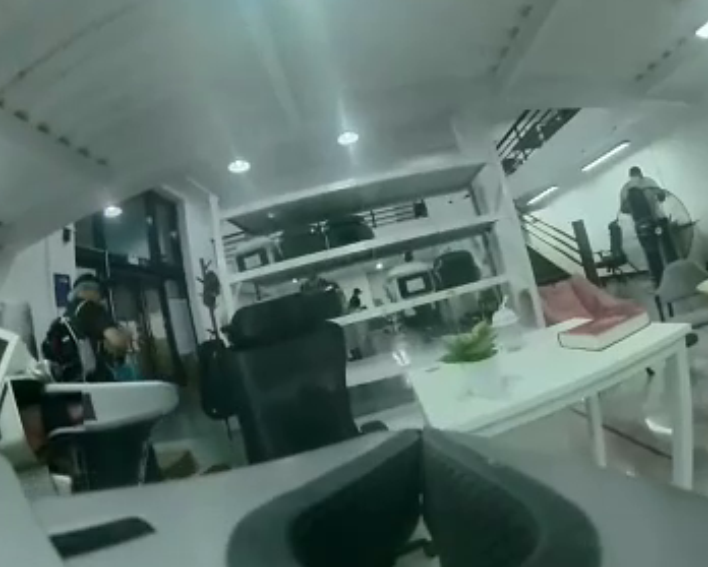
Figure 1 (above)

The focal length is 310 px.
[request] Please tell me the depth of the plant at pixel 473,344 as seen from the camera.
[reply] It's roughly 0.69 m from the lens.
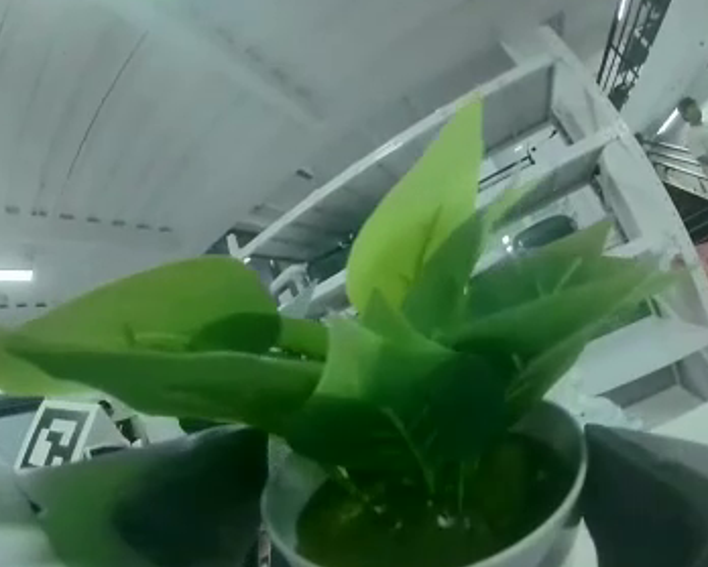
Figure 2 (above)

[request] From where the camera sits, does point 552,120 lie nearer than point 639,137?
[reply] Yes.
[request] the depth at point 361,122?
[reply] It's about 2.27 m away.
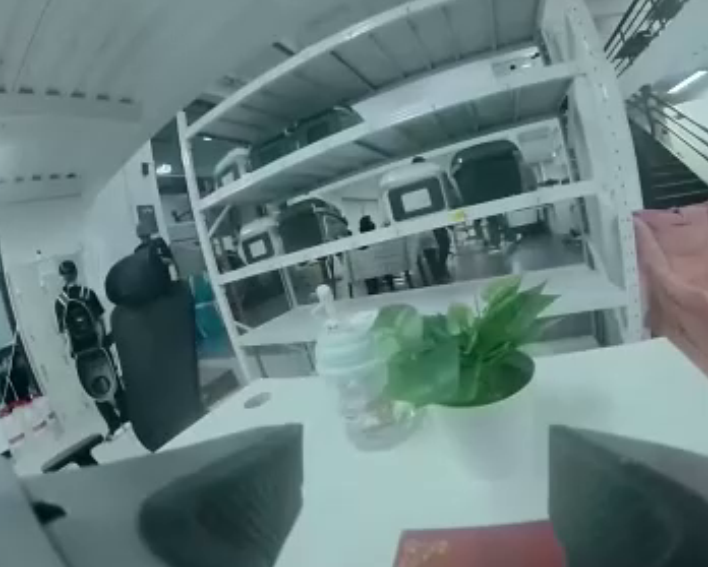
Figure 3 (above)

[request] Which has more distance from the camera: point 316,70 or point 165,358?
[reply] Farther: point 316,70
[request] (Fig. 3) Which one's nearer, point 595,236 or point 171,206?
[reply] Point 595,236 is closer.
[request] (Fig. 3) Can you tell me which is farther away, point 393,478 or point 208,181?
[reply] Point 208,181 is further away.
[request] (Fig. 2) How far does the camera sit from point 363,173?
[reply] Approximately 1.40 m.
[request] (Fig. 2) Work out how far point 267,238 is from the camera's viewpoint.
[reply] The camera is 1.68 m from point 267,238.
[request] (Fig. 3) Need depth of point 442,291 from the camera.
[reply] The camera is 1.58 m from point 442,291.
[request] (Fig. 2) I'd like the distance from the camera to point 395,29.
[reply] Roughly 1.67 m.
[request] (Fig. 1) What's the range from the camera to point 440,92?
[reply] Looks like 2.45 m.
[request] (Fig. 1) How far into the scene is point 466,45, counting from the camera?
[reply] It's roughly 1.98 m from the lens.
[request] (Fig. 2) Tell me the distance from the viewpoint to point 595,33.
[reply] Depth: 3.07 m.
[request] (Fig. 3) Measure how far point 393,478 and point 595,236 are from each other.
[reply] About 1.50 m.
